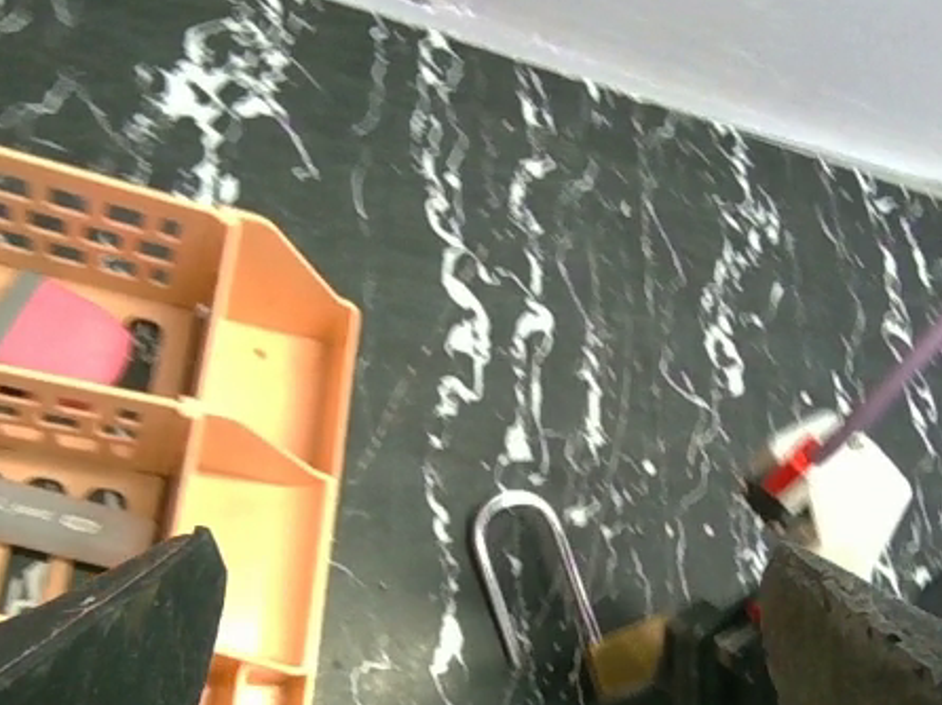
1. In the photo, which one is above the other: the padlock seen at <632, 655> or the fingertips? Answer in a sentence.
In the photo, the fingertips are above the padlock seen at <632, 655>.
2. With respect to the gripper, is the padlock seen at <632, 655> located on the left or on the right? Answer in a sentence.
To line up with the padlock seen at <632, 655>, the gripper must shift right.
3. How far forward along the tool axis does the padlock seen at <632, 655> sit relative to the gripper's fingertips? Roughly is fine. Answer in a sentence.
In the gripper's forward direction, the gap from the tips to the padlock seen at <632, 655> measures 12 cm.
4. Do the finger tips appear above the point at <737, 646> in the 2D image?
Yes.
